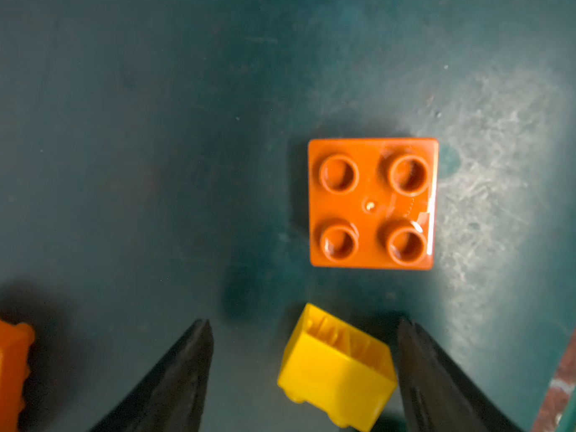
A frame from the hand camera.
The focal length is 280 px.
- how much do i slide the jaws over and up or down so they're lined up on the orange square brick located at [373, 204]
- right: 16mm, up: 51mm
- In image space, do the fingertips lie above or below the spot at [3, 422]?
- above
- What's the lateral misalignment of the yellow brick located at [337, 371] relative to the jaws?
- right: 8mm
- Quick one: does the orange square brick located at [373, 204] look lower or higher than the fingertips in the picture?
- higher
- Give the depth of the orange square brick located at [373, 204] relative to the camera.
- about 71mm
